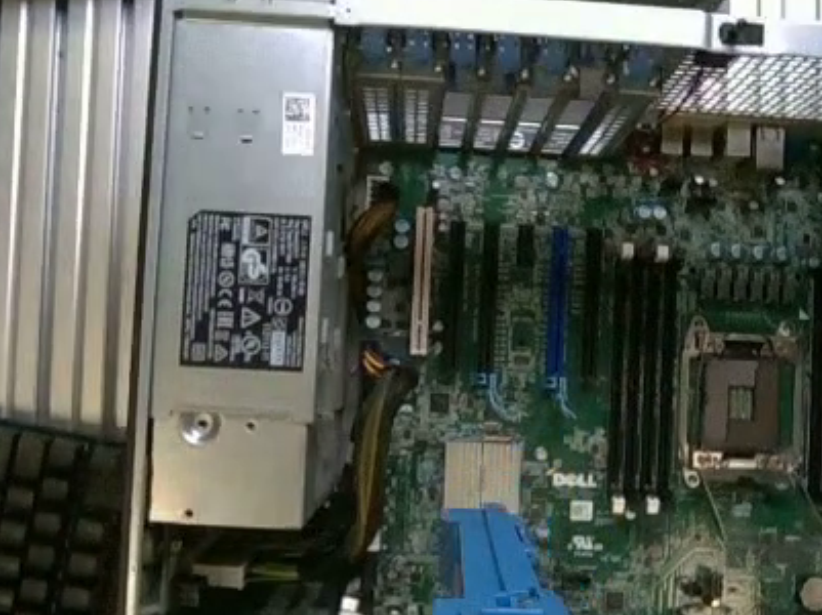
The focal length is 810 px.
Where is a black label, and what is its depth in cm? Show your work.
Pixel: (247, 259)
Endpoints: (242, 367), (249, 213)
Size in the image = √((249 − 242)² + (367 − 213)²) = 154 px
Physical size ≈ 6.4 cm
Depth = focal length × physical size / size in the image = 810 × 6.4 / 154 = 33.7 cm
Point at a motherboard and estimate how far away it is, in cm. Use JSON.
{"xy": [642, 339], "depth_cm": 49.0}
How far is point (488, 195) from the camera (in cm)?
49.0
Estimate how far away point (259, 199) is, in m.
0.34
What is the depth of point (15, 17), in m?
0.50
